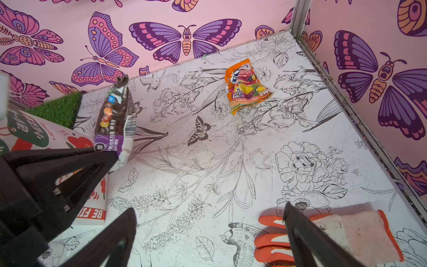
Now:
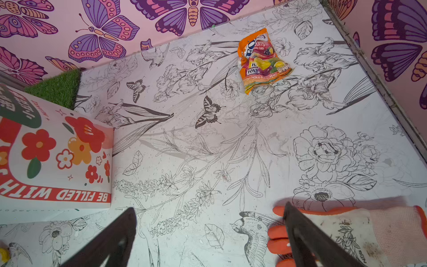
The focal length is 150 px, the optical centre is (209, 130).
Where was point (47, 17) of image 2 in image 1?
[55, 48]
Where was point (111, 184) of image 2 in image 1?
[106, 201]
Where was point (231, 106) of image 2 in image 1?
[220, 125]
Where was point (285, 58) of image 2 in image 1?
[266, 83]
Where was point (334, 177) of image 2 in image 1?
[311, 188]
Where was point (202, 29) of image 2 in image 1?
[195, 57]
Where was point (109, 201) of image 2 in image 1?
[104, 218]
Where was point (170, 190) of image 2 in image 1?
[163, 205]
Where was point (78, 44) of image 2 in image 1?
[82, 70]
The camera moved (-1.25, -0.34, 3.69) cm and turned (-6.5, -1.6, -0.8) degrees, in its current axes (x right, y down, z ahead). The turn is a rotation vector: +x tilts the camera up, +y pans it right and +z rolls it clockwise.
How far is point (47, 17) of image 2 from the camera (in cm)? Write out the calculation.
Same point in image 1: (55, 48)
Lens distortion: small, but non-square pixels can throw off triangulation
Depth by eye ≈ 45.9 cm
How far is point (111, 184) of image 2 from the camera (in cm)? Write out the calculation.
Same point in image 1: (106, 201)
Lens distortion: small, but non-square pixels can throw off triangulation
Depth by eye ≈ 38.5 cm
